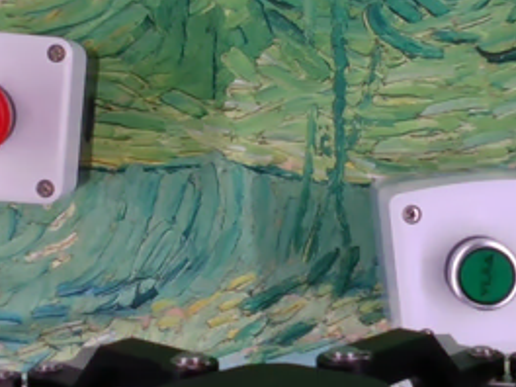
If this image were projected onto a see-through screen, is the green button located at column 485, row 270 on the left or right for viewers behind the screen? left
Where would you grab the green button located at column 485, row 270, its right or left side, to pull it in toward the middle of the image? left
